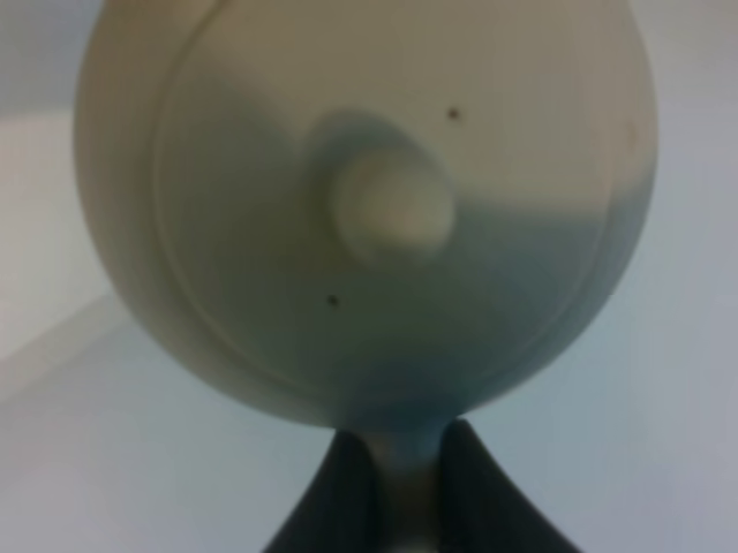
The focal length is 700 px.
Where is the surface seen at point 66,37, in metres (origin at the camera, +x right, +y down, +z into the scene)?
(-0.078, -0.061, 0.181)

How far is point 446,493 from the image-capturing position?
100 mm

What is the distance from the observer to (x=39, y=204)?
246 millimetres

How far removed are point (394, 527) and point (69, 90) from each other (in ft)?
0.515

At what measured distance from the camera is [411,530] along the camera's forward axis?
0.359 ft

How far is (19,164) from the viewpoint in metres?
0.218

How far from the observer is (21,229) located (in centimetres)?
25.4

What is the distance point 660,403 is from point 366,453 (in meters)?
0.299

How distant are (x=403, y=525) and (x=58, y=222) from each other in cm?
20.7

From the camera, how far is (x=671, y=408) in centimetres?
36.2

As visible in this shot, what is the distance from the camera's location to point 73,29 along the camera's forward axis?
0.180m

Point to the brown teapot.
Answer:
(369, 207)

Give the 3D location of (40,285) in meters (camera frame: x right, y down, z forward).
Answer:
(-0.139, 0.003, 0.299)

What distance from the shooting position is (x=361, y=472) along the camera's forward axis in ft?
0.321

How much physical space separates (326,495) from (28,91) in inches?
6.01
